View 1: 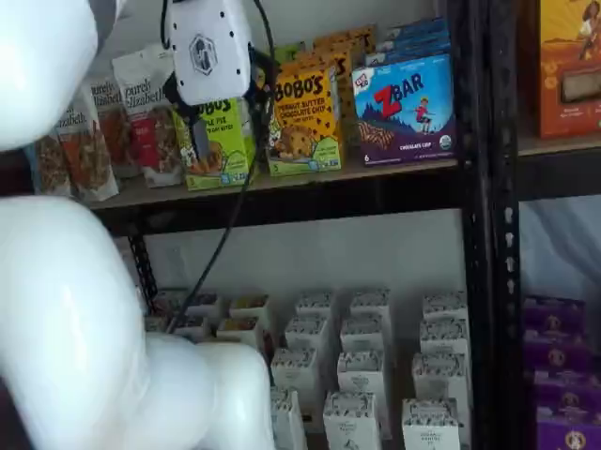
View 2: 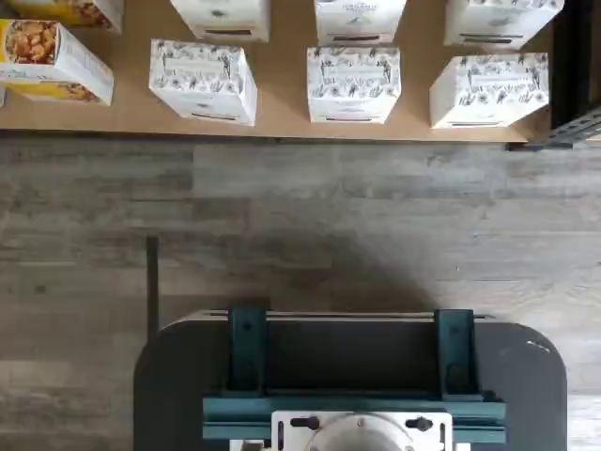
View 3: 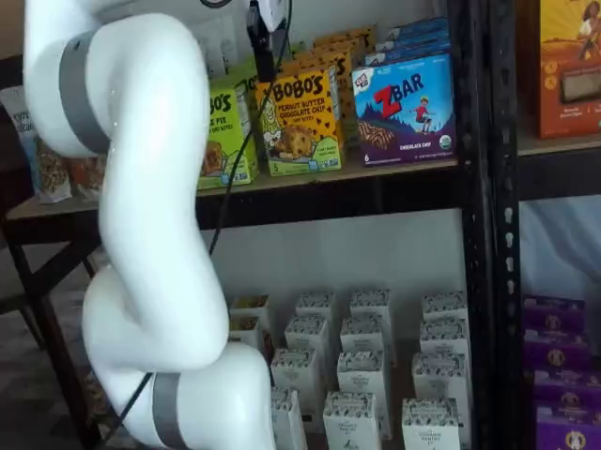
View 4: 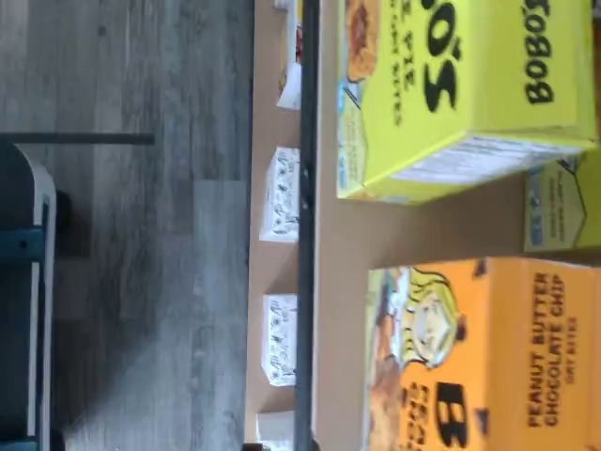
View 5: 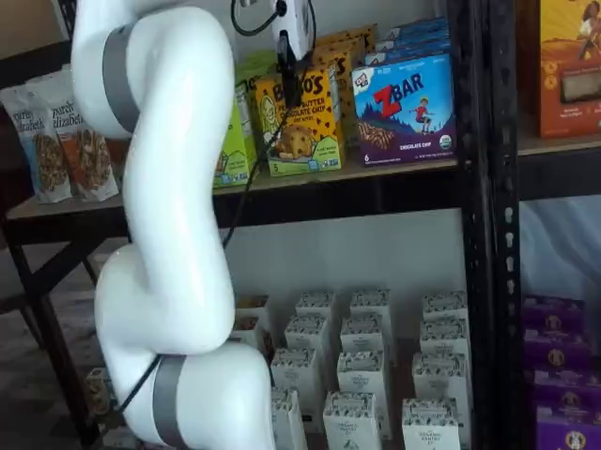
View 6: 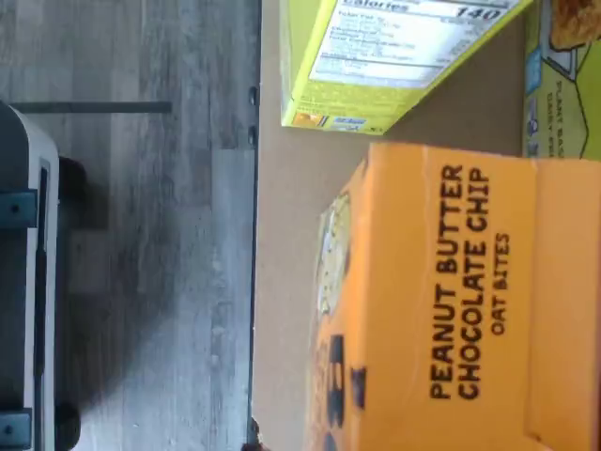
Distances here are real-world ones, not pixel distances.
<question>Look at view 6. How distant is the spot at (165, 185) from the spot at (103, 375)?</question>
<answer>33.3 cm</answer>
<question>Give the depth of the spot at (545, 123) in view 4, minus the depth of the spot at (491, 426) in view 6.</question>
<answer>6.4 cm</answer>
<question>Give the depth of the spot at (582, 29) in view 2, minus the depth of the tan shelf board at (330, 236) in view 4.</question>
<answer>56.5 cm</answer>
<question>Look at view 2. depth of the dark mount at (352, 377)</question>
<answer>66.4 cm</answer>
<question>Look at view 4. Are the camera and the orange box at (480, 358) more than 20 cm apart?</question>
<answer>no</answer>
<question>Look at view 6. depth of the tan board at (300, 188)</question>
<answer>25.8 cm</answer>
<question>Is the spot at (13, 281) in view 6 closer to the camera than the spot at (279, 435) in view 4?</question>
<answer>yes</answer>
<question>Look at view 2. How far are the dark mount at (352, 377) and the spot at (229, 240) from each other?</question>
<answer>42.1 cm</answer>
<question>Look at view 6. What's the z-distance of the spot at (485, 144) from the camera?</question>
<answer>26.6 cm</answer>
